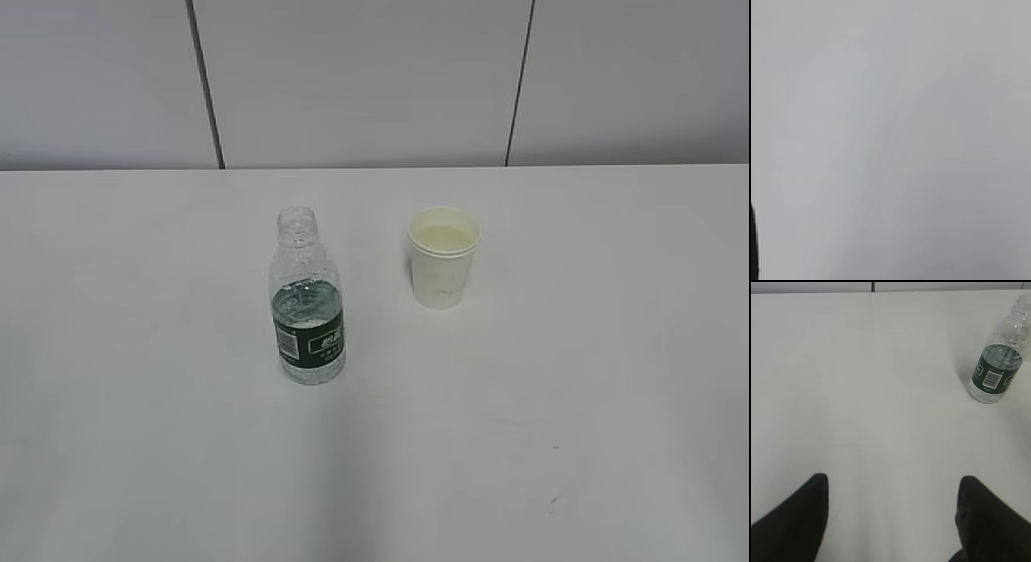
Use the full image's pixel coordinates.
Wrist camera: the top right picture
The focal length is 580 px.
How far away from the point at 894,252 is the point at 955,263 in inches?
1.46

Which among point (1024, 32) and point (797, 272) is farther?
point (1024, 32)

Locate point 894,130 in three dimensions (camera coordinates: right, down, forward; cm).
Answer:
(0.2, -0.6, 39.0)

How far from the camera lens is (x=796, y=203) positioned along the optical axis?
0.359 meters

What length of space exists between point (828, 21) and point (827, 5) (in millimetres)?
17

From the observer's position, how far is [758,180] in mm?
365

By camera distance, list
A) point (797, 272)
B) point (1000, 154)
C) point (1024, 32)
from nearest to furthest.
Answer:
point (797, 272), point (1000, 154), point (1024, 32)

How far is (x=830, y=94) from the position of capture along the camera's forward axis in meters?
0.401

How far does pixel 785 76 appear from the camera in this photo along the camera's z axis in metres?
0.406

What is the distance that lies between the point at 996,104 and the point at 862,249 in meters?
0.141

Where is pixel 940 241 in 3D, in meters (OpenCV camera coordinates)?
(0.030, 0.061, 0.353)

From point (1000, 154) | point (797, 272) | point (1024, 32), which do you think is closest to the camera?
point (797, 272)

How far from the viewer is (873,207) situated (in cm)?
36.1

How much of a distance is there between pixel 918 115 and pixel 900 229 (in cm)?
8.4

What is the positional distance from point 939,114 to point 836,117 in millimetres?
71

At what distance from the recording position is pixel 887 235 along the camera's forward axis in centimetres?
35.3

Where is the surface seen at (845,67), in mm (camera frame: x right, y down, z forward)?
(-32, -52, 413)

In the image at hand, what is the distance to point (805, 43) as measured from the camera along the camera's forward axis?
1.383 feet

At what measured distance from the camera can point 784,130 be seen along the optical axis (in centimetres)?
38.4

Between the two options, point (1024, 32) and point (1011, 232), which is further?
point (1024, 32)

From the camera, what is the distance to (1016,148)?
0.390m

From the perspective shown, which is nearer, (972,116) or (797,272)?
(797,272)

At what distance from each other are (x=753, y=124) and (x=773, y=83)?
1.37 inches
